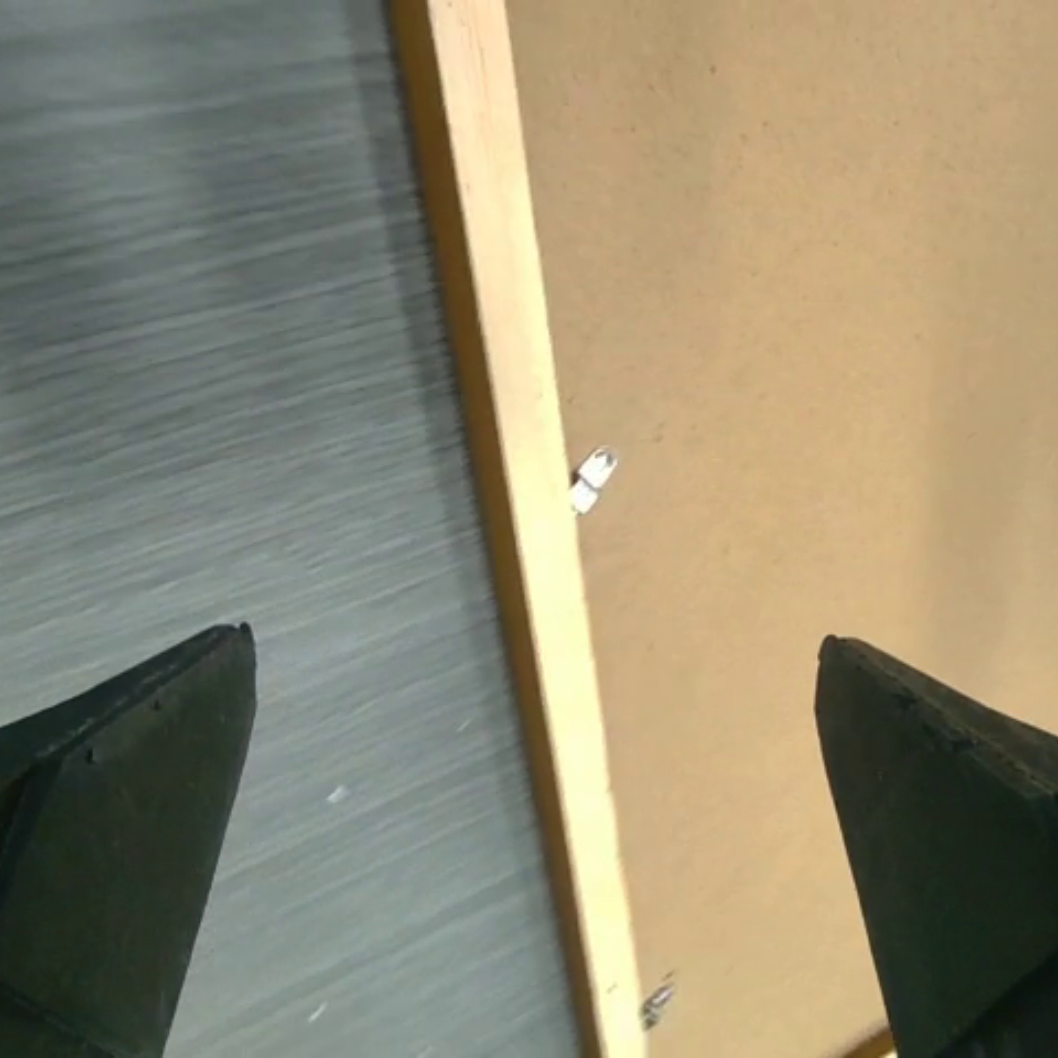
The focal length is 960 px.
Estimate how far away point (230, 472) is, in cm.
19.7
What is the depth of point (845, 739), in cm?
13.3
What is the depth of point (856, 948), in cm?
37.8
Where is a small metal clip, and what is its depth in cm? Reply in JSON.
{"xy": [598, 468], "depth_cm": 23.6}
